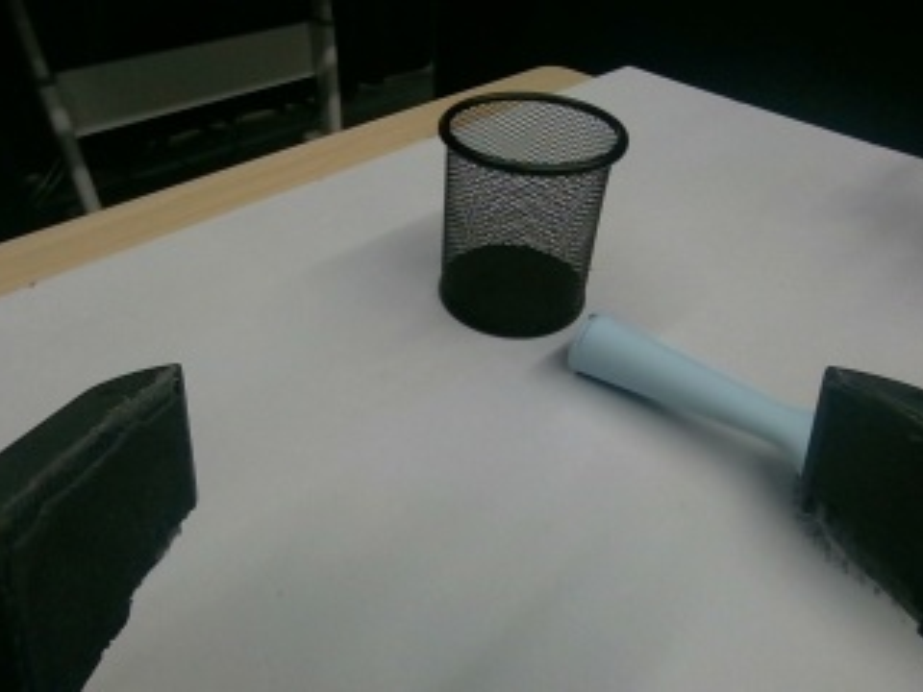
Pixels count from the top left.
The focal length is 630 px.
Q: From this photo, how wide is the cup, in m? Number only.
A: 0.074
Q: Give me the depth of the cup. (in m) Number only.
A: 0.339
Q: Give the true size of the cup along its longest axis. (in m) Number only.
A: 0.127
